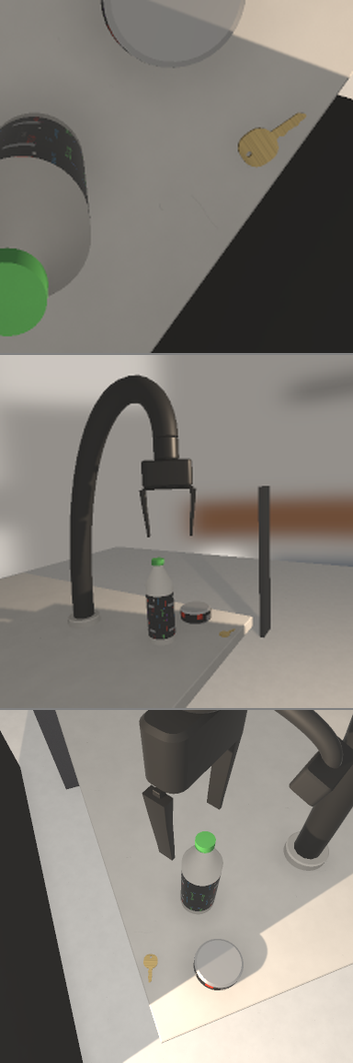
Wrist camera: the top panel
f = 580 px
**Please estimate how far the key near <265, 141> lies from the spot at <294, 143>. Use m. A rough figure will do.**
Approx. 0.02 m

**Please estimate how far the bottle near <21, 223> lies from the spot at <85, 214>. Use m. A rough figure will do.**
Approx. 0.04 m

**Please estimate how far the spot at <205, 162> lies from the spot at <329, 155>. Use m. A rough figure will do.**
Approx. 0.76 m

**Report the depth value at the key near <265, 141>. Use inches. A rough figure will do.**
Approx. 16 in

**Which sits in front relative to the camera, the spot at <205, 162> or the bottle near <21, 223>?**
The bottle near <21, 223>

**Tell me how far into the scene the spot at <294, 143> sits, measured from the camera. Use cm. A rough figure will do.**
Approx. 43 cm

